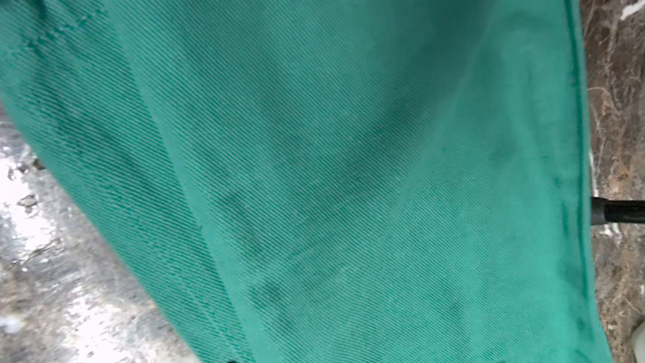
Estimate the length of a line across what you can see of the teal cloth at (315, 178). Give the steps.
Real size ≈ 25.9 cm
Opposite edges: (78, 205), (586, 149)
Size in the image = √((586 − 78)² + (205 − 149)²) = 511 px
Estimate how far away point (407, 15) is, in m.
0.172
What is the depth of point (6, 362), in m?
0.147
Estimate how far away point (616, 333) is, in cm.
30.9
